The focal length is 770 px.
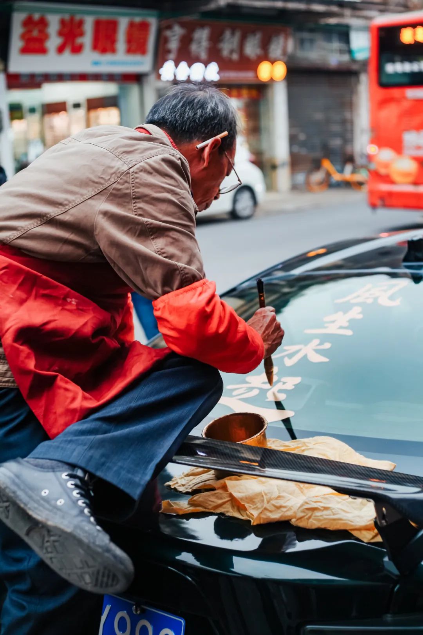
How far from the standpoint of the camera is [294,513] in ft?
5.37

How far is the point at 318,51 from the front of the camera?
65.3ft

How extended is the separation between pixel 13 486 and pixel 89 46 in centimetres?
1414

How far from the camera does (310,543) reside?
1.55 metres

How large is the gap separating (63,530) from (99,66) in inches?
571

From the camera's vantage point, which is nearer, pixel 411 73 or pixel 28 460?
pixel 28 460

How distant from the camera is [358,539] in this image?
1.55m

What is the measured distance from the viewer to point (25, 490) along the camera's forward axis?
4.83 ft

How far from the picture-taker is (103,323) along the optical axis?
1835 millimetres

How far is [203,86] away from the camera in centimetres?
200

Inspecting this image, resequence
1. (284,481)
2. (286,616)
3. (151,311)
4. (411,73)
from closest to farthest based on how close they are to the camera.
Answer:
(286,616) → (284,481) → (151,311) → (411,73)

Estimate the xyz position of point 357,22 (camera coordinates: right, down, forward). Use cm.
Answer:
(389, -784, 2039)

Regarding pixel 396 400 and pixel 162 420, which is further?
pixel 396 400

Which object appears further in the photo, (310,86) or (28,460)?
(310,86)

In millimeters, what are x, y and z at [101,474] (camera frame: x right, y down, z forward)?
(-226, 322, 1575)

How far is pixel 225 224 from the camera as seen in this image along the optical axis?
13.8 m

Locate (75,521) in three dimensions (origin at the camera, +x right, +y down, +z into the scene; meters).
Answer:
(-0.25, 0.38, 1.42)

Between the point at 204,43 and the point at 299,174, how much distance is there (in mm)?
4682

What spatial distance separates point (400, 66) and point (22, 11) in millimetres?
6579

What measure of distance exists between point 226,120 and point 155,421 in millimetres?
778

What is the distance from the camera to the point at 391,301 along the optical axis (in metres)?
2.34

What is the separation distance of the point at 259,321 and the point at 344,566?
707 millimetres

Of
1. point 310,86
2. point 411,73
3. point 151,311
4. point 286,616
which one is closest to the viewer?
point 286,616
